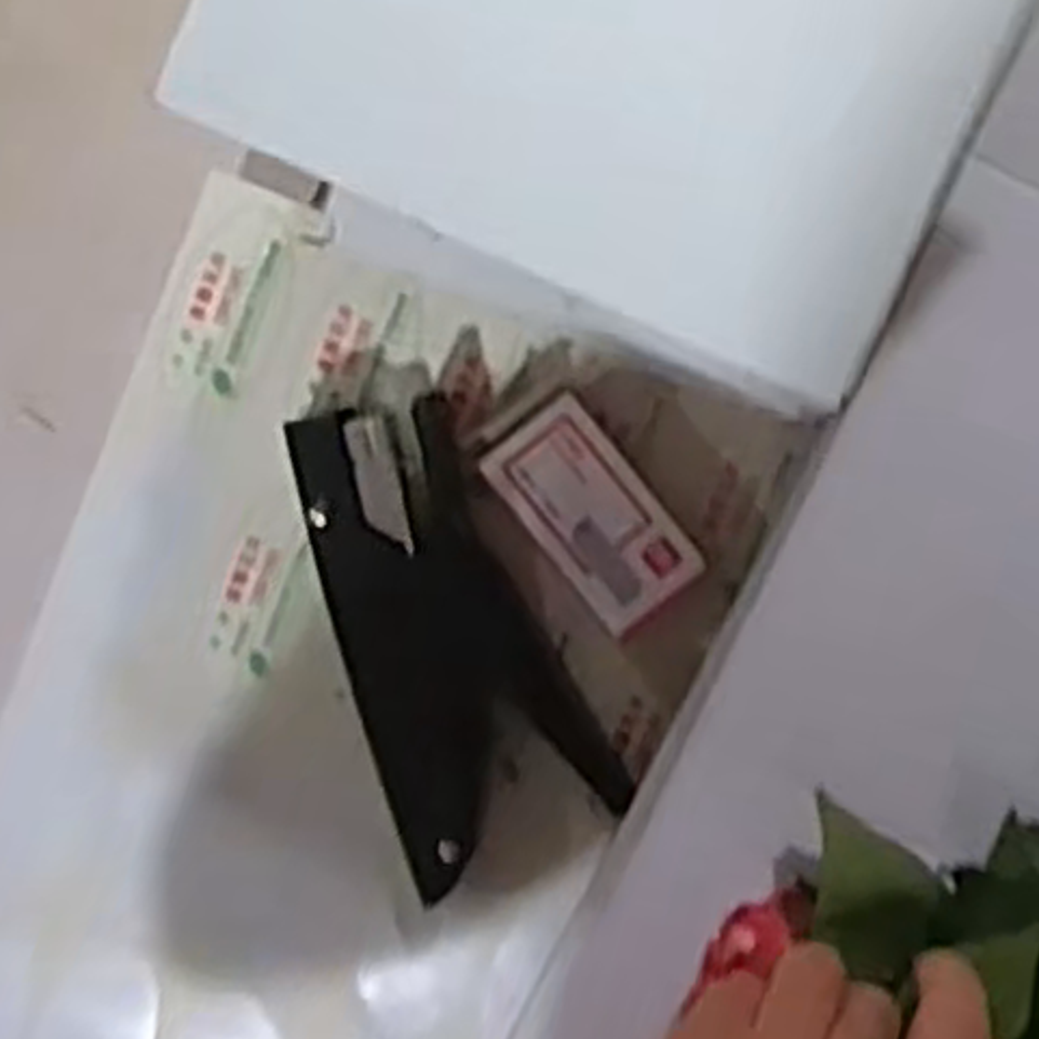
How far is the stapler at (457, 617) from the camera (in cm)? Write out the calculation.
Edge pixels: (283, 427), (480, 827)
True span ≈ 14.0 cm
Apparent span = √((480 - 283)² + (827 - 427)²) = 446 px
Focal length ≈ 1530 px
Distance = focal length × true span / apparent span = 1530 × 14.0 / 446 = 48.0 cm
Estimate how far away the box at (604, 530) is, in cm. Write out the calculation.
Edge pixels: (518, 424), (665, 603)
True span ≈ 7.2 cm
Apparent span = √((665 - 518)² + (603 - 424)²) = 232 px
Distance = focal length × true span / apparent span = 1530 × 7.2 / 232 = 47.5 cm
